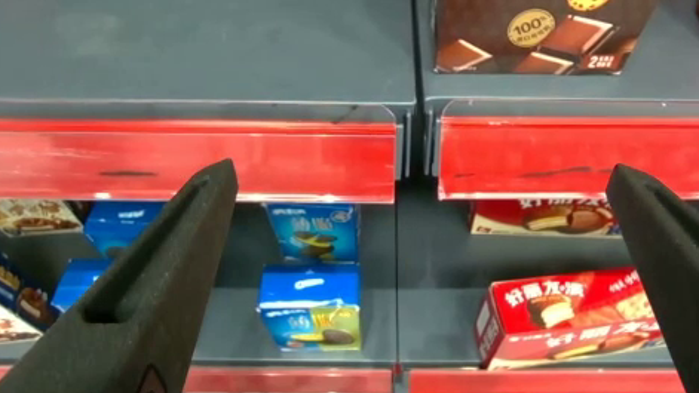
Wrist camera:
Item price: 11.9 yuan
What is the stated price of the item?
The stated price of the item is 11.9 yuan.

Depth to the surface at (336, 24), please. Give it in meters.
I'd estimate 0.256 metres.

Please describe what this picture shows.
The picture shows packaged snack boxes on dark grey store shelves, viewed between two black gripper fingers.

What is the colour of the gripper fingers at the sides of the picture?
Black.

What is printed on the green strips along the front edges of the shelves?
The strips are red, with no visible print.

Depth reading at the red price rail located at (156, 160)? Give it in meters.
The camera is 0.235 metres from the red price rail located at (156, 160).

Checking: how far is the red box located at (564, 319) from the red price rail located at (156, 160)? Give it in meters.
I get 0.406 metres.

